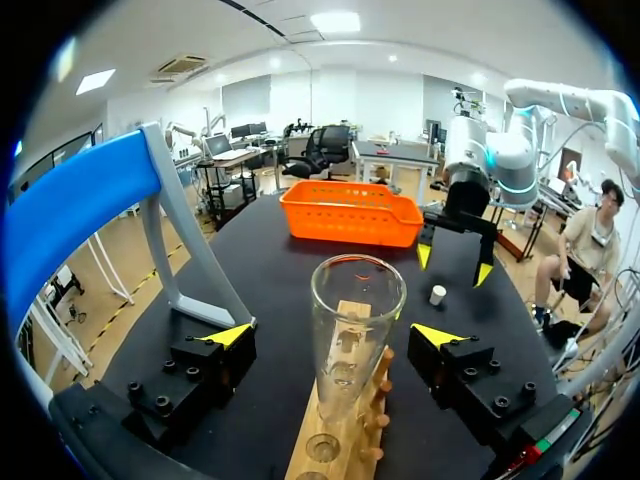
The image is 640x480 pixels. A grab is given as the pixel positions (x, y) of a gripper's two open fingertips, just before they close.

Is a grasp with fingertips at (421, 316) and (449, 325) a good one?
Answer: No

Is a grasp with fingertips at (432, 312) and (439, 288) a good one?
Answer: Yes

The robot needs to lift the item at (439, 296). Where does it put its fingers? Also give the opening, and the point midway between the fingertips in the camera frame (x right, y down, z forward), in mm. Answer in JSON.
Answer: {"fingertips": [[424, 293], [446, 304]], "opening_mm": 42, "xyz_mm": [166, 78, 299]}

